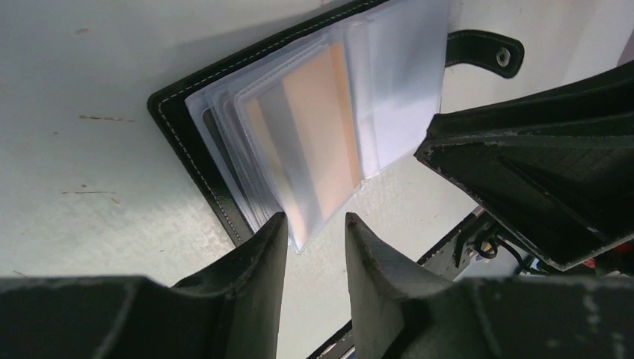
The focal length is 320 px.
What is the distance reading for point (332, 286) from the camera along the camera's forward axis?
26.2 cm

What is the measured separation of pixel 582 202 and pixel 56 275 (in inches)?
8.33

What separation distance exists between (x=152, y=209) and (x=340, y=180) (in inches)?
3.62

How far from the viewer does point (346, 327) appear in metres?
0.32

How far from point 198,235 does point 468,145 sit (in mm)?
132

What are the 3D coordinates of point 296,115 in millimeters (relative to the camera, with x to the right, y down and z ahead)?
(-9, -27, 134)

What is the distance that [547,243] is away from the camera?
14.2 centimetres

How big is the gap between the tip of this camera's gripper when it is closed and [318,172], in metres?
0.02

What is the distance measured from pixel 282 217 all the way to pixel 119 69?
7.8cm

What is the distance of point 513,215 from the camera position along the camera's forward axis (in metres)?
0.15

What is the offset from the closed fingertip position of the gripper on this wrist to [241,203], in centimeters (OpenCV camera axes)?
(-3.5, -0.7, 0.4)

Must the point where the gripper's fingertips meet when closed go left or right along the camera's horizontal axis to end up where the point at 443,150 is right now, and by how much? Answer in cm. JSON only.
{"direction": "right", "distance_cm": 6.0}

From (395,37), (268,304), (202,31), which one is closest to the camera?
(268,304)

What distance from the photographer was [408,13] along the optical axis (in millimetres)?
151

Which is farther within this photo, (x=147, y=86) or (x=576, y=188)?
(x=576, y=188)

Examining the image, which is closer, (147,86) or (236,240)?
(147,86)

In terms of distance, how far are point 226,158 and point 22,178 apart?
2.58 inches

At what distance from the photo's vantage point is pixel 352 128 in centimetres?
16.4

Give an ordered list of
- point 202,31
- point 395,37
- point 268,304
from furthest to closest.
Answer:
point 395,37
point 202,31
point 268,304

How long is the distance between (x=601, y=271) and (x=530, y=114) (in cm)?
7.3

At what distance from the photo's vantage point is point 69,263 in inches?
4.86

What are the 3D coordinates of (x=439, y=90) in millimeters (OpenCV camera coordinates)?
(74, -55, 195)

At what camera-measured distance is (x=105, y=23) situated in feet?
0.31

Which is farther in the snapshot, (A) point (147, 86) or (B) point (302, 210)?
(B) point (302, 210)

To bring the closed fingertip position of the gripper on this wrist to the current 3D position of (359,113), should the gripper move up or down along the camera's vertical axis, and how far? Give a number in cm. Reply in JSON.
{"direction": "up", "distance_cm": 5.2}

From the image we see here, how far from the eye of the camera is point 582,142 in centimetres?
11.6

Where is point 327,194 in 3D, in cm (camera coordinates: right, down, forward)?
(0.4, 0.7, 17.1)
